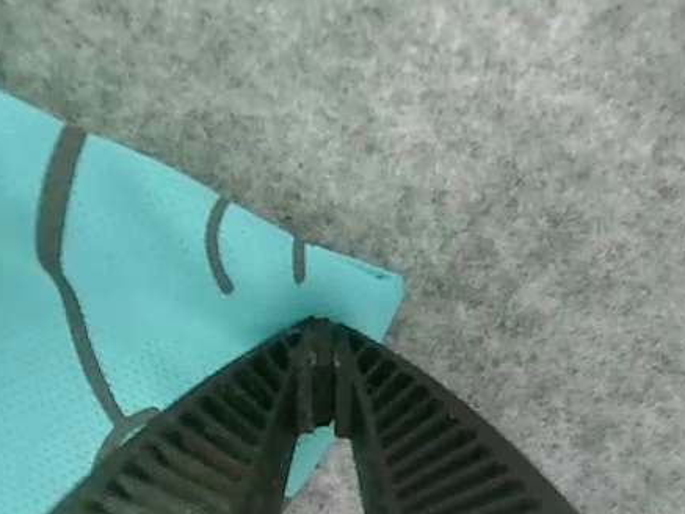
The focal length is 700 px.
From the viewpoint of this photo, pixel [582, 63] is 4.8 inches away.
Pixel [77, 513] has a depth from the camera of 3.2 inches.
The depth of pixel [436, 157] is 4.9 inches.
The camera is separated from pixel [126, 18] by 4.6 inches.
